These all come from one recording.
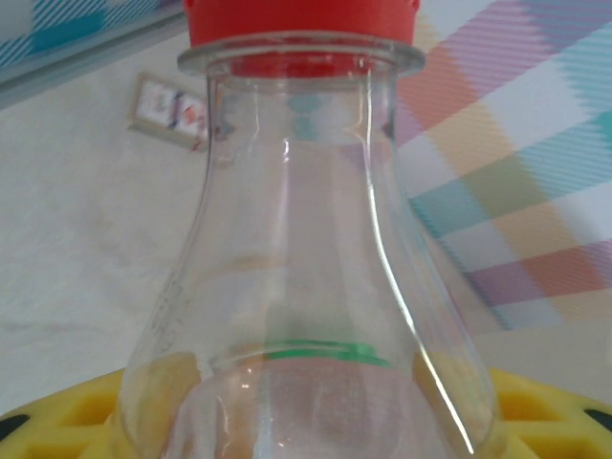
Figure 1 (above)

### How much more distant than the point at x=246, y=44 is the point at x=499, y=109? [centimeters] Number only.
40.5

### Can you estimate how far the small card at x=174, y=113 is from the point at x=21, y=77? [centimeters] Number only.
14.2

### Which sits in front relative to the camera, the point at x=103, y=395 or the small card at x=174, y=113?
point at x=103, y=395

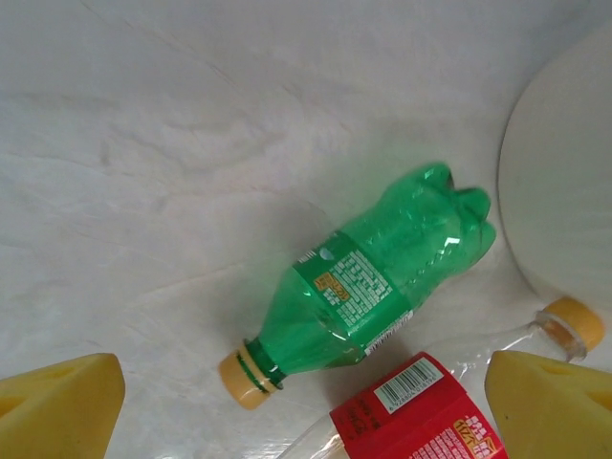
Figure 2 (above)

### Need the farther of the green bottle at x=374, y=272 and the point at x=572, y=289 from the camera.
point at x=572, y=289

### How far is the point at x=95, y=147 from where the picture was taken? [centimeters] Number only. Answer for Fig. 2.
21.6

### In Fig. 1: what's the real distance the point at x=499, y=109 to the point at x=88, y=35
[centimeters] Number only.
49.6

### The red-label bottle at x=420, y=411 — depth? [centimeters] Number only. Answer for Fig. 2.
18.0

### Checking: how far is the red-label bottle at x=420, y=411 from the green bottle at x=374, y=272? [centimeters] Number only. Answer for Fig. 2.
7.2

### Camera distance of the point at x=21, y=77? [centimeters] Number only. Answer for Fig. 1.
35.5

